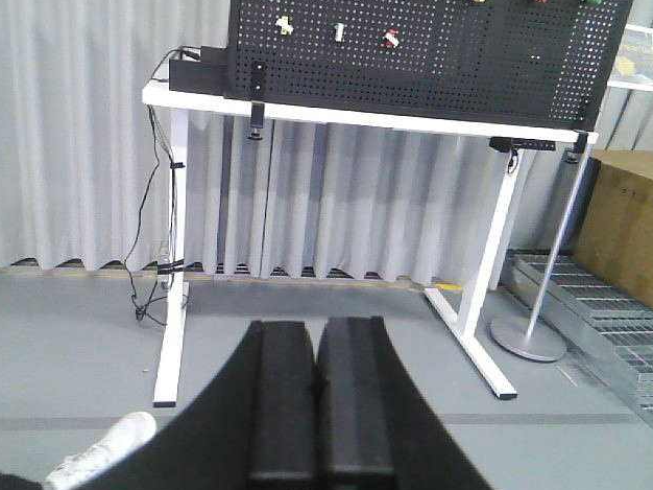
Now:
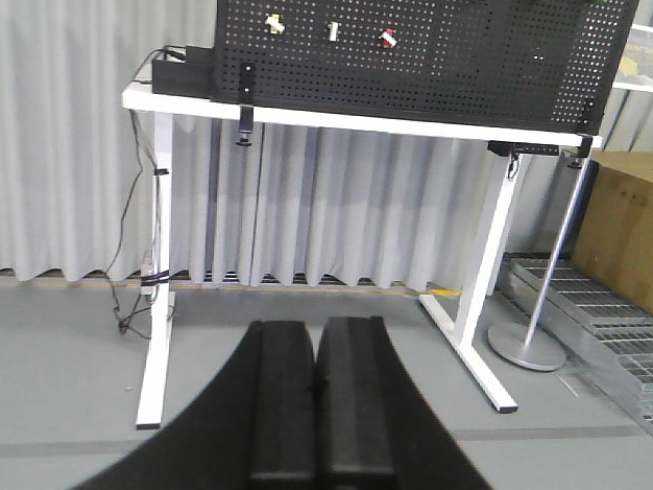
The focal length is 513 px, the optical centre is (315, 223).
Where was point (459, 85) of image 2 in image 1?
[459, 83]
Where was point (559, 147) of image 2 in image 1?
[556, 143]
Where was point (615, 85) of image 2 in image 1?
[612, 83]
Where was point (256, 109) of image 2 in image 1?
[266, 105]
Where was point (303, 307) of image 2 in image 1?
[311, 300]
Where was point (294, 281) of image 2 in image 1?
[303, 274]
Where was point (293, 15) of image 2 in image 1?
[301, 17]
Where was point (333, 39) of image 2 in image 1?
[339, 39]
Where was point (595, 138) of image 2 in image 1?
[590, 134]
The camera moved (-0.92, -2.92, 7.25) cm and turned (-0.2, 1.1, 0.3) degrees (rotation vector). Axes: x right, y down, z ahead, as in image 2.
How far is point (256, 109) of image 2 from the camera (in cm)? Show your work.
Same point in image 1: (266, 105)
Lens distortion: small
With the camera's turn undone = (266, 105) rotated by (0.2, -1.1, -0.3) degrees = (255, 103)
Disparity in y = 103 - 109 = -6 px, too small to triangulate
Estimated depth: about 113.2 cm
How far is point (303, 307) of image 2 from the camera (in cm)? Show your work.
Same point in image 1: (311, 300)
Lens distortion: small
With the camera's turn undone = (311, 300) rotated by (0.2, -1.1, -0.3) degrees = (302, 298)
Disparity in y = 298 - 307 = -9 px, too small to triangulate
Estimated depth: about 200.1 cm
